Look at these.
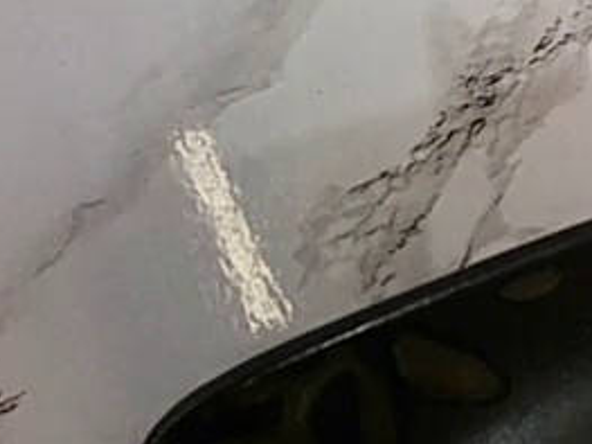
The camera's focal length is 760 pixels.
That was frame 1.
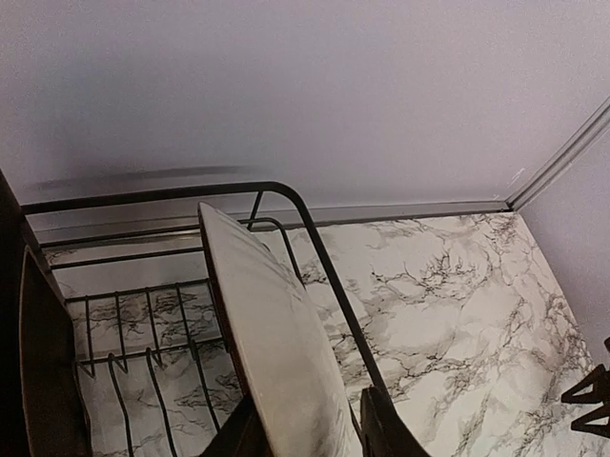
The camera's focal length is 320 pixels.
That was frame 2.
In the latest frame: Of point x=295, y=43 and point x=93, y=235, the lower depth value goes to point x=295, y=43.
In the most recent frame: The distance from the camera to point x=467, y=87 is 306 millimeters.
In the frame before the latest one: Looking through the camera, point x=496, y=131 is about 175 millimeters away.
